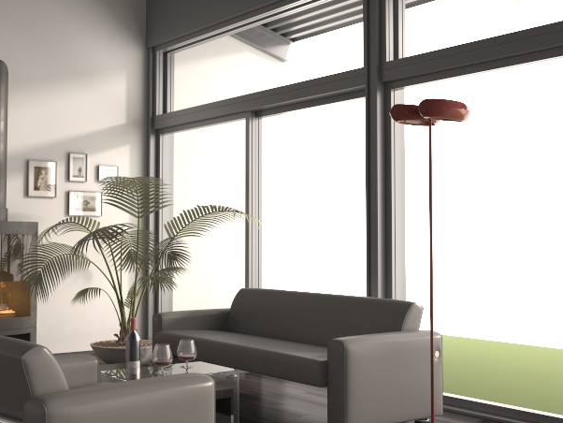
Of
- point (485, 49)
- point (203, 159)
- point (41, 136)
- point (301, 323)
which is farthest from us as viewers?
point (203, 159)

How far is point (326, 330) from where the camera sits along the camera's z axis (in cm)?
561

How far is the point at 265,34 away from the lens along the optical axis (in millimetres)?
9516

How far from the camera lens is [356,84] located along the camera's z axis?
616 centimetres

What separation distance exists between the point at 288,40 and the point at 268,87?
611 mm

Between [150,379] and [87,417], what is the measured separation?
0.37 m

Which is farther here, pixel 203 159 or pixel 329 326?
pixel 203 159

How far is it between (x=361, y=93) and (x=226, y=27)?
180 cm

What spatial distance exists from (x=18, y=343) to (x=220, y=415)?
6.83ft

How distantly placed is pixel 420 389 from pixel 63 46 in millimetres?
4933

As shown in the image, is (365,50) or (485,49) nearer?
(485,49)

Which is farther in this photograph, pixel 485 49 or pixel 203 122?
pixel 203 122

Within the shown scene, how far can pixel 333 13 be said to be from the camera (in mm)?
8785

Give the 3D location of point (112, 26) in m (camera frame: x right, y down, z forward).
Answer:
(-1.71, -1.87, 8.28)

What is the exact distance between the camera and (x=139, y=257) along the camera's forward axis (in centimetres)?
811

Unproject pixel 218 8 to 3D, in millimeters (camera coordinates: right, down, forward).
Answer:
(-576, -1846, 7505)

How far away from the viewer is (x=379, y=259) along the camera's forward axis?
5.92 metres

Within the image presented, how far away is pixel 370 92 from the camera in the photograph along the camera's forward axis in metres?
6.03

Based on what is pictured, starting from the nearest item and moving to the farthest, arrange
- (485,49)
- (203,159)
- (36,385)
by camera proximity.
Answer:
(36,385), (485,49), (203,159)

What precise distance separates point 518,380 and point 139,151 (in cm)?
422

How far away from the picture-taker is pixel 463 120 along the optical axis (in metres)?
4.28

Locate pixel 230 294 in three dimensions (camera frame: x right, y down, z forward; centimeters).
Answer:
(-56, 91, 913)

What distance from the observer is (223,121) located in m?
7.56
